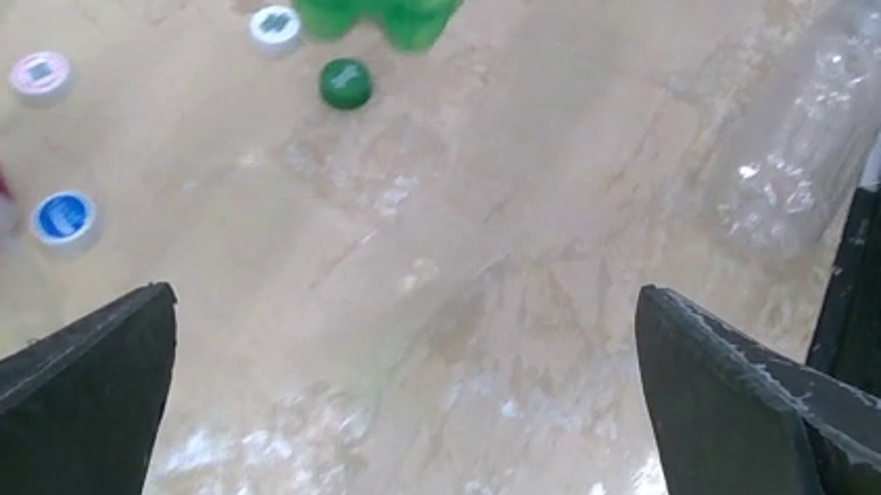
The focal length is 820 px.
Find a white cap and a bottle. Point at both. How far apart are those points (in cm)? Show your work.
White cap: pixel (274, 28), depth: about 47.8 cm
Bottle: pixel (783, 168), depth: about 40.1 cm
Difference in the image plane: about 28.0 cm
Depth difference = 47.8 - 40.1 = 7.7 cm
Distance = sqrt(difference in the image plane^2 + depth difference^2) = sqrt(28.0^2 + 7.7^2) = 29.0 cm
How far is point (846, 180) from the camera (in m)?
0.423
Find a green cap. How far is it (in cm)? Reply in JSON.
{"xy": [343, 80], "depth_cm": 46.0}
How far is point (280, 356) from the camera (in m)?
0.388
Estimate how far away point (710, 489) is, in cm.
10.8
